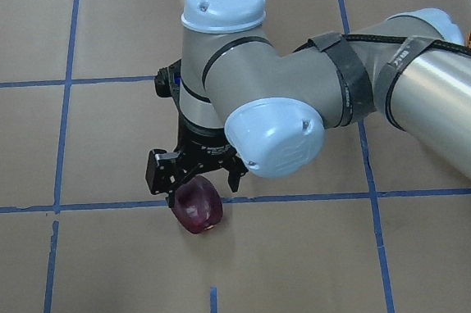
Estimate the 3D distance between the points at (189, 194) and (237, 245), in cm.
11.0
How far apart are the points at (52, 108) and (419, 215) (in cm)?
61.7
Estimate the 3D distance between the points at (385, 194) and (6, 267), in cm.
58.3
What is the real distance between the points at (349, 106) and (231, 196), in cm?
39.7
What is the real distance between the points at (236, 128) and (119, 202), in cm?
43.6
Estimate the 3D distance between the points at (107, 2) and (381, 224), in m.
0.638
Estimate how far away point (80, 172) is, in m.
0.916
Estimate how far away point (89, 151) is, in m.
0.937
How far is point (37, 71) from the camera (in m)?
1.002
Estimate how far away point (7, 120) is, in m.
0.966
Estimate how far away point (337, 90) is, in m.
0.488
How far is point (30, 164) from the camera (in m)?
0.934
